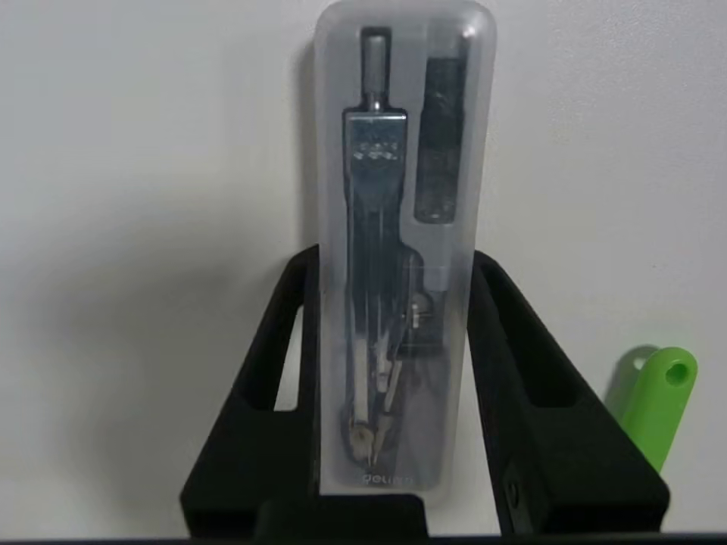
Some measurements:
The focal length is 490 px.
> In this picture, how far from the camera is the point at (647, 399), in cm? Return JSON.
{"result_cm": 13.1}
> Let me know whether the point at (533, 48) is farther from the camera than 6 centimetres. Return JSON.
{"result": true}
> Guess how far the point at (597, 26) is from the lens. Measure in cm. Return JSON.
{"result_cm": 11.0}
